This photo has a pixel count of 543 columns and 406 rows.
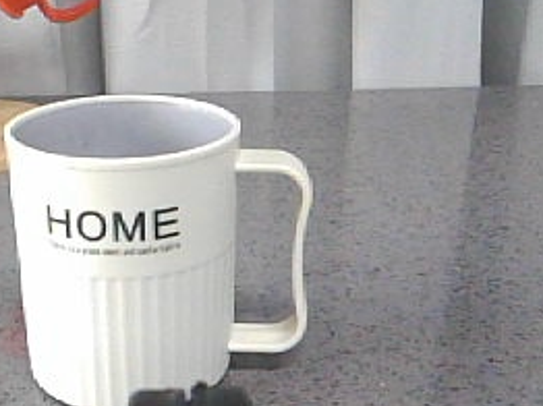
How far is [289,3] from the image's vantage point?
752mm

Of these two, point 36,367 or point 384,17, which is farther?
point 384,17

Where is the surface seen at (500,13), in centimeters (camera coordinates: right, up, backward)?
(16.7, 13.9, -77.4)

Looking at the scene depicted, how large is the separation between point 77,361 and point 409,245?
0.20m

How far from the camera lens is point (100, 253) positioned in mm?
327

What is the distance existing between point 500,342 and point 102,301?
166mm

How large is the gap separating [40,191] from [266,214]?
221mm

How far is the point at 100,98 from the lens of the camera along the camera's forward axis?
38.8 centimetres

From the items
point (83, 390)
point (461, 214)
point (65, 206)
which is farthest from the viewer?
point (461, 214)

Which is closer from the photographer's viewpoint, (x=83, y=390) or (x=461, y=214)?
(x=83, y=390)

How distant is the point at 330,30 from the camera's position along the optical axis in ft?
2.54

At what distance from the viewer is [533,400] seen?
0.37 metres

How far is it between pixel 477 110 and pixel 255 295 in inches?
12.78

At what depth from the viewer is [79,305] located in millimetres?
336

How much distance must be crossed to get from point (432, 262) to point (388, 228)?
4.2 centimetres

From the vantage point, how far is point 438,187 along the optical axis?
1.891 ft

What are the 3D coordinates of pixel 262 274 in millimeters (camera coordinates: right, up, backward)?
(-4, -33, -466)

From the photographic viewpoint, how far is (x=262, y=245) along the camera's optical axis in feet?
1.63

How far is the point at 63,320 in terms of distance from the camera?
341mm

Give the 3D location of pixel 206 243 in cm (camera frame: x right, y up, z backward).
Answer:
(-2.2, -1.4, -34.2)

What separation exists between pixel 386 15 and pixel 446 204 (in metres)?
0.24

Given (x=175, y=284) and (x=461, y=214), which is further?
(x=461, y=214)

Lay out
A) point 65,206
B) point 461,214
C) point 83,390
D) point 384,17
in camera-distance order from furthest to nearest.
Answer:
point 384,17
point 461,214
point 83,390
point 65,206
